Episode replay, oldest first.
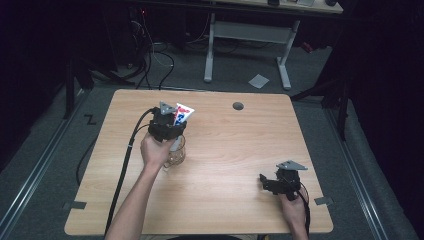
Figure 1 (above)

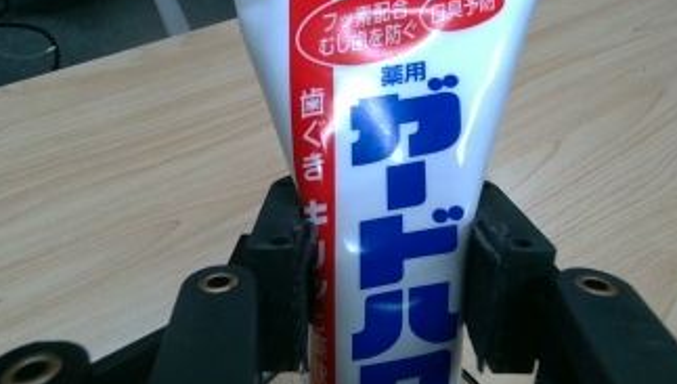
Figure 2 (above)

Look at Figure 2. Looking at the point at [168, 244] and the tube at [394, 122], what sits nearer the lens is the tube at [394, 122].
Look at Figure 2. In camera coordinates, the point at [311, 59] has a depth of 7.7 cm.
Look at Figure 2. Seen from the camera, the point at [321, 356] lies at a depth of 8.7 cm.
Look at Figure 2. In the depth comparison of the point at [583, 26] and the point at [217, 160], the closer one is the point at [217, 160].
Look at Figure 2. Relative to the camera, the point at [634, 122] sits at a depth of 32.4 cm.
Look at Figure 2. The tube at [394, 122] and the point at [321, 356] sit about 4.6 cm from each other.
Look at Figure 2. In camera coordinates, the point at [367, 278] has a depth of 8.4 cm.
